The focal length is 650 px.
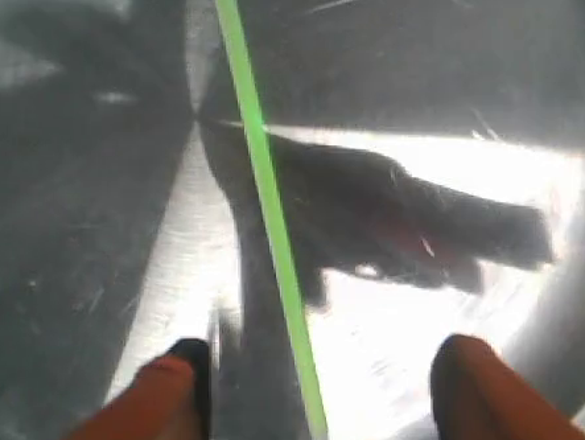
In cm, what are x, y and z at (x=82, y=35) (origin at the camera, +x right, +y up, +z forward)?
(-5.4, 4.8, 17.4)

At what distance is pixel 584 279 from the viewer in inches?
6.92

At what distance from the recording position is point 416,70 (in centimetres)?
17.0

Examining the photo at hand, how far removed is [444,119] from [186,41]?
2.79 inches

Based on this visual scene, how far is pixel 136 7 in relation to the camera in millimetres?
172

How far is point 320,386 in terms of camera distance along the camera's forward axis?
0.189 m

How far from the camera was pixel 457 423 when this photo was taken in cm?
10.6

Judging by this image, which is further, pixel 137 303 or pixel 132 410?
pixel 137 303

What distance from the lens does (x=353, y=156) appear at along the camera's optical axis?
0.175 m

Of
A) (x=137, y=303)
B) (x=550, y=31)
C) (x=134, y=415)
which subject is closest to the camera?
(x=134, y=415)

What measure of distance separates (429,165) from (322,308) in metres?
0.050

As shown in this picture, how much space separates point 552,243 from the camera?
175 mm

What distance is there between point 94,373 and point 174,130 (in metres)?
0.074

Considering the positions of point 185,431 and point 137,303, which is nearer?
point 185,431

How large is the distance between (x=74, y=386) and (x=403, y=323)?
97mm

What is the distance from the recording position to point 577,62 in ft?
0.542

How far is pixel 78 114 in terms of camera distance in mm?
178

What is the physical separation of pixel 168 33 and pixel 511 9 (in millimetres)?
89

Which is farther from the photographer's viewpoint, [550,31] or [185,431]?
[550,31]

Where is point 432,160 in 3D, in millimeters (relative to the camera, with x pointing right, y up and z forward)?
(38, 16, 174)

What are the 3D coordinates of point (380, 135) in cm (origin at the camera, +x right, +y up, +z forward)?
(2.4, 2.3, 17.4)

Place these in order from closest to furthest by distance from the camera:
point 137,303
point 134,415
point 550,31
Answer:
point 134,415
point 550,31
point 137,303

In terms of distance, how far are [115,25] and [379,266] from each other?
0.312ft
